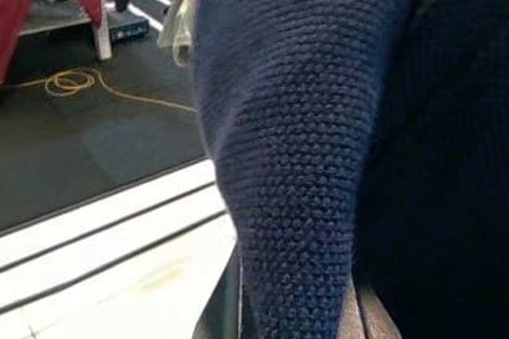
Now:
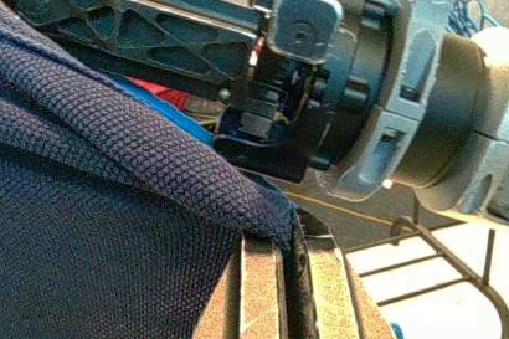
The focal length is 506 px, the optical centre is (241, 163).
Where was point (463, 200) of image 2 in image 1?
out of view
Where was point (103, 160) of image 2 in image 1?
out of view
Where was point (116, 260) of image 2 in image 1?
out of view
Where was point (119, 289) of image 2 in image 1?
out of view
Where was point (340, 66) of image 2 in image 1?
out of view
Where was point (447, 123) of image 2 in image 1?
out of view
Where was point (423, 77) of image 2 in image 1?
out of view
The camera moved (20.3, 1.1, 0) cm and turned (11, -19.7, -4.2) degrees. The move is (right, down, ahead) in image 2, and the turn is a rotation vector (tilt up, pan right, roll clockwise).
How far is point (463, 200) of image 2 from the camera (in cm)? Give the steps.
In image 1: out of view, so can't triangulate
Depth: about 14.1 cm
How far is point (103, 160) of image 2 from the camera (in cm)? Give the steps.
In image 1: out of view, so can't triangulate
Depth: about 9.4 cm
